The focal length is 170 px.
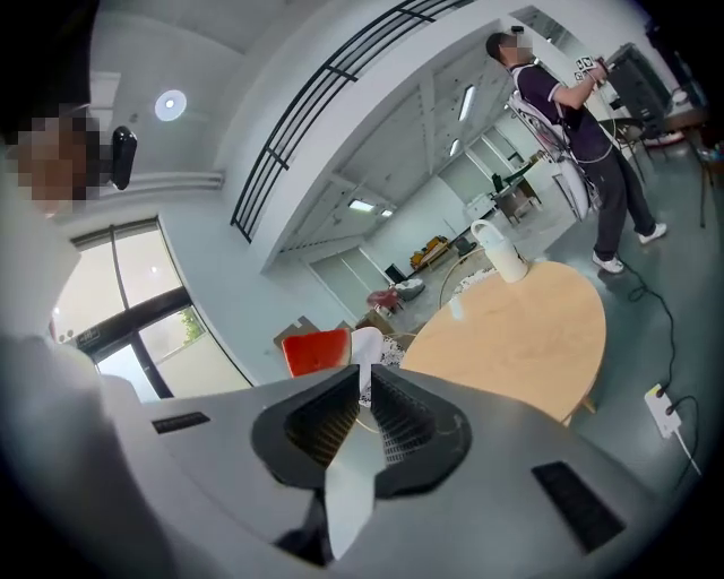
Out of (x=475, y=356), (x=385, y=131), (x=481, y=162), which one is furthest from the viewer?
(x=481, y=162)

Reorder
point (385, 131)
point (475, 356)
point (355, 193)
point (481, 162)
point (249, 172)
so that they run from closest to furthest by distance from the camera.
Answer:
1. point (475, 356)
2. point (385, 131)
3. point (249, 172)
4. point (355, 193)
5. point (481, 162)

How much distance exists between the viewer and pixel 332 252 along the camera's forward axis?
484.1 centimetres

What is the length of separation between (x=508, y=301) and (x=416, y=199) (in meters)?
6.539

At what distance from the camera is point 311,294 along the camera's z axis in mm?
3364

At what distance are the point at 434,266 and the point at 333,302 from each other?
3.821m

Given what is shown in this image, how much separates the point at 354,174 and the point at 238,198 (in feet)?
7.572

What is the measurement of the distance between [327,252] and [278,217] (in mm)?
2508

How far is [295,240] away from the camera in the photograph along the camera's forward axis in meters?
3.350

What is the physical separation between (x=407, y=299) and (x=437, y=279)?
97.2 centimetres

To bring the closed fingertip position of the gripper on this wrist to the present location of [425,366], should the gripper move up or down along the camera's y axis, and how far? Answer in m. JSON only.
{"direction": "down", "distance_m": 0.193}

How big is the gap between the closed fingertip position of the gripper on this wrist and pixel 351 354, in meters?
0.063

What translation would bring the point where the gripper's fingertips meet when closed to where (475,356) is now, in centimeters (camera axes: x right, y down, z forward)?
(27.2, 11.8, 23.3)

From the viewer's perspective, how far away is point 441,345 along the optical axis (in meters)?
0.483

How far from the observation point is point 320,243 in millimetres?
4646

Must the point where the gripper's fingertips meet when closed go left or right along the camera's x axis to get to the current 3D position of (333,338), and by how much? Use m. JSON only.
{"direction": "left", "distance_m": 0.022}

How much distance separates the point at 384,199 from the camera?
475.4cm

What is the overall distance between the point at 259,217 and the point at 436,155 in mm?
4879

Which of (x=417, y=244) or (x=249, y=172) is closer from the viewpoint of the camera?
(x=249, y=172)

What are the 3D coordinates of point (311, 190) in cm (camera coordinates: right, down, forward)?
(-64.2, -118.7, 197.4)

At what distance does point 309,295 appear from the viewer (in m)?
3.314

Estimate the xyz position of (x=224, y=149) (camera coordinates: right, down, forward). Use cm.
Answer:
(-264.6, -258.0, 223.1)

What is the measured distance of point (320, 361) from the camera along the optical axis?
152mm

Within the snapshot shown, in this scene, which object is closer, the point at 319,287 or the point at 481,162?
the point at 319,287

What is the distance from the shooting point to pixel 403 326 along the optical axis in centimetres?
354.9

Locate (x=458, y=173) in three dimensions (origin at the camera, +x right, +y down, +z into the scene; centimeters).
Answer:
(345.6, -395.1, 502.9)

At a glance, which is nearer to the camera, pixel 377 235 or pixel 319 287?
pixel 319 287
